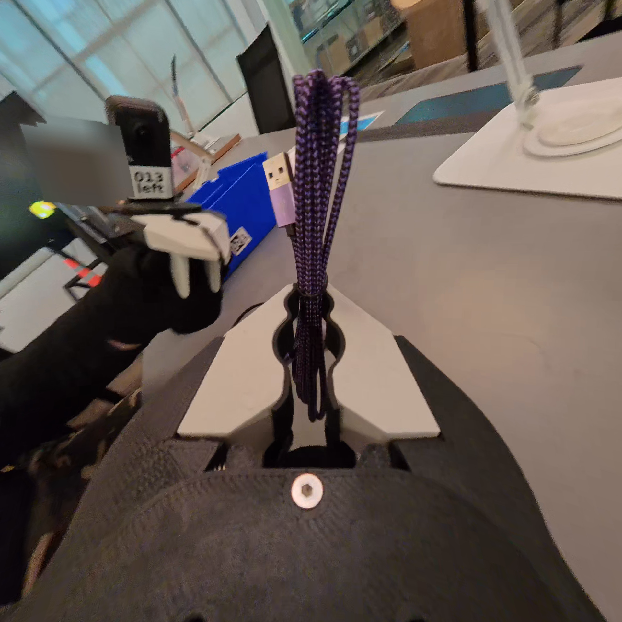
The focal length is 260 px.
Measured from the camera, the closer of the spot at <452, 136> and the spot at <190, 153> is the spot at <452, 136>.
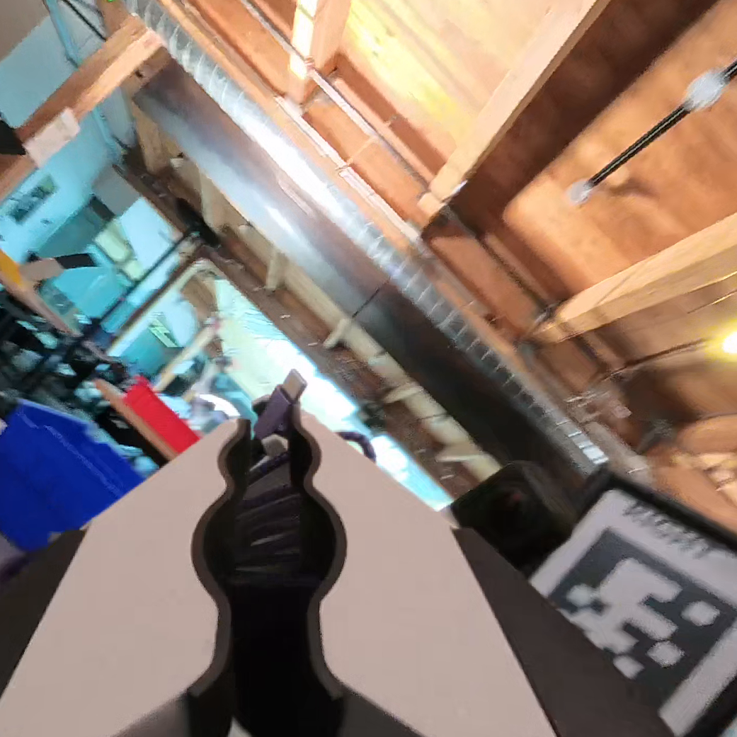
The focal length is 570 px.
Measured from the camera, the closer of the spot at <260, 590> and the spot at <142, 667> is the spot at <142, 667>.
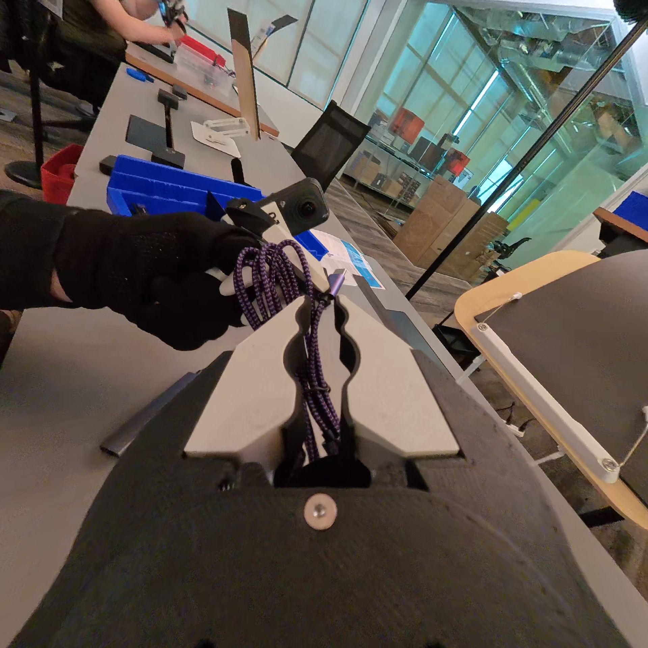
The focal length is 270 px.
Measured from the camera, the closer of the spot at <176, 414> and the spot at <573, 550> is the spot at <176, 414>.
